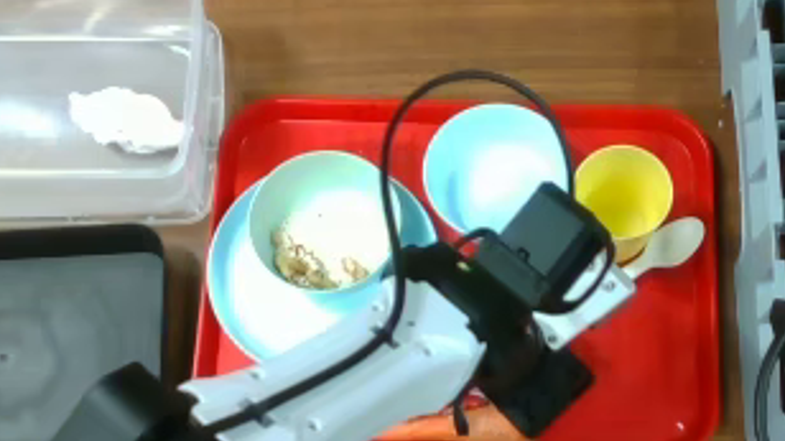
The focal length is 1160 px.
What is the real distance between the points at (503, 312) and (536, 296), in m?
0.060
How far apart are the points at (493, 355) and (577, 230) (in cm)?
9.8
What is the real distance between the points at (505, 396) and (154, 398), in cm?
36.4
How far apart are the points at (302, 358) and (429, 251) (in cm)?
13.1
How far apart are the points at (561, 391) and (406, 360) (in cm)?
24.8
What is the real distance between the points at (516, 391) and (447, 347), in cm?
22.1
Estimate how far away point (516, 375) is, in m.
0.749
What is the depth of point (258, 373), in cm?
50.5
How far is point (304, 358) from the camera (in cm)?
52.6
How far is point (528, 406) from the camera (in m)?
0.789
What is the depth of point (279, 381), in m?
0.505
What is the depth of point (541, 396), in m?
0.789
